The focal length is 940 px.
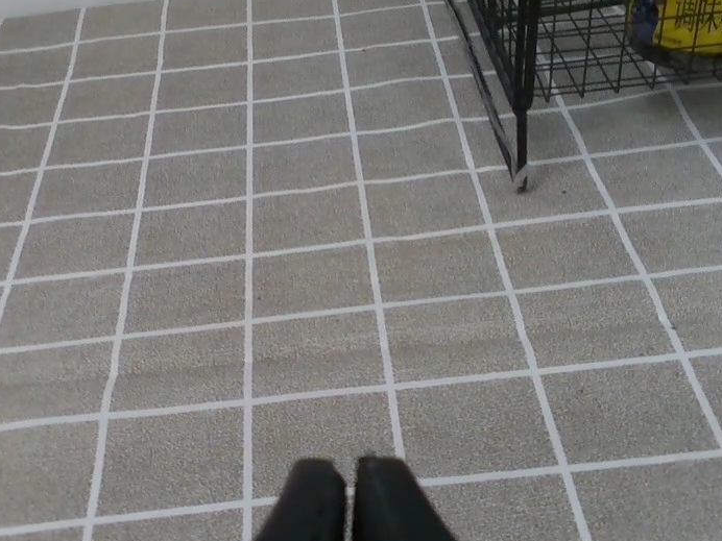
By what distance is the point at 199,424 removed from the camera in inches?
12.01

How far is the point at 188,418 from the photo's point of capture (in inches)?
12.08

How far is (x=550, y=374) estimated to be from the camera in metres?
0.31

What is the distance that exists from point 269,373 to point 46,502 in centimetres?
8.2

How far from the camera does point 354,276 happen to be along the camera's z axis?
1.166 ft

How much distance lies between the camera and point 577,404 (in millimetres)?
300

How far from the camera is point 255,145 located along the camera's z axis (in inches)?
16.94

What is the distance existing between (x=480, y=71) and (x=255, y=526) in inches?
10.63

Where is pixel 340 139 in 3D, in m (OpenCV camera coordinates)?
(-0.009, -0.060, 0.427)

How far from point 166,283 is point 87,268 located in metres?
0.04

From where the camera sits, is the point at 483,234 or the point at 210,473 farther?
the point at 483,234

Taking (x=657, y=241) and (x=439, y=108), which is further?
(x=439, y=108)

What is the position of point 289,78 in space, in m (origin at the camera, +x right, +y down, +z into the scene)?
(-0.036, -0.096, 0.475)

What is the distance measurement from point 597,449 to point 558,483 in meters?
0.02

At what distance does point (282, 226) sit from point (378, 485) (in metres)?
0.28

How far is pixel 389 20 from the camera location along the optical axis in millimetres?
511

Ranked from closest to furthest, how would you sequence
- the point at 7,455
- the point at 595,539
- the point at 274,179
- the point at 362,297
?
the point at 595,539 → the point at 7,455 → the point at 362,297 → the point at 274,179

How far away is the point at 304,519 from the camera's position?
9.6 centimetres

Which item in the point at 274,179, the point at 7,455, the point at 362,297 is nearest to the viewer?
the point at 7,455

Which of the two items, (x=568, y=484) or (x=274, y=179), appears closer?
(x=568, y=484)

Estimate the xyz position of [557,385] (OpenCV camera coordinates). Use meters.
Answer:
(0.064, 0.037, 0.307)

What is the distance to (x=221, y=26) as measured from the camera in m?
0.52

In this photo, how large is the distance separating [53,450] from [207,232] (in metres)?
0.12
